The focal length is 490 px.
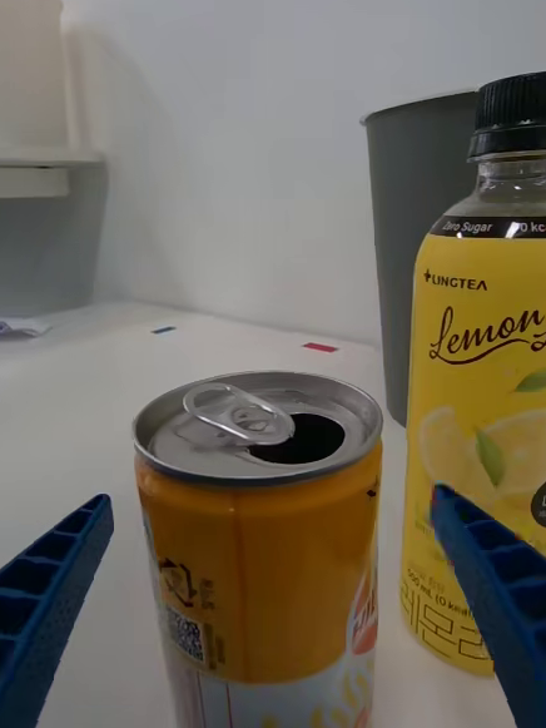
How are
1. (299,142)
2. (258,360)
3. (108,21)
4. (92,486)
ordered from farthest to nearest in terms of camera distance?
(108,21)
(299,142)
(258,360)
(92,486)

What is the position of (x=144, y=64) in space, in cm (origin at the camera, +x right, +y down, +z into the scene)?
(-19.9, -46.4, 75.0)

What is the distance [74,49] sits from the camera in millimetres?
851

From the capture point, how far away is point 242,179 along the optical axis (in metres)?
0.68

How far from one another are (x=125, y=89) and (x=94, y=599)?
0.81 m

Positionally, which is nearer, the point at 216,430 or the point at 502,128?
the point at 216,430

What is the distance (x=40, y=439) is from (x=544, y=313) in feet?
1.23

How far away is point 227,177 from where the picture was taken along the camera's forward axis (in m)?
0.70

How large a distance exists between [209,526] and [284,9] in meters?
0.66

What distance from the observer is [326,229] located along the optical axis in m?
0.61

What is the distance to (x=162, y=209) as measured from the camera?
0.82 meters

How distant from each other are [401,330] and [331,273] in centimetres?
27.3

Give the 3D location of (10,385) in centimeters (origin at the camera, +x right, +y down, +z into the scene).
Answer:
(-27.8, 2.3, 51.7)

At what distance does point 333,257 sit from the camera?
618 millimetres

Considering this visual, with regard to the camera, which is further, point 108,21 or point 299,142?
point 108,21

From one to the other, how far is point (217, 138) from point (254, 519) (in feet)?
2.32

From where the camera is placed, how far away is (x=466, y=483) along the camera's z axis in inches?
6.39

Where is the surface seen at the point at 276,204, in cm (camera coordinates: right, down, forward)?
(0.4, -21.4, 65.7)

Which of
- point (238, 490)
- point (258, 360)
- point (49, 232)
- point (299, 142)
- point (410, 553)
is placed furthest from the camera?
point (49, 232)

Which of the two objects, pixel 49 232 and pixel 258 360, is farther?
pixel 49 232

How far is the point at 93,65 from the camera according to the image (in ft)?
2.72

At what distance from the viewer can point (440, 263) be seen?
0.506 ft

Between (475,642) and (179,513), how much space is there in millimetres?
150
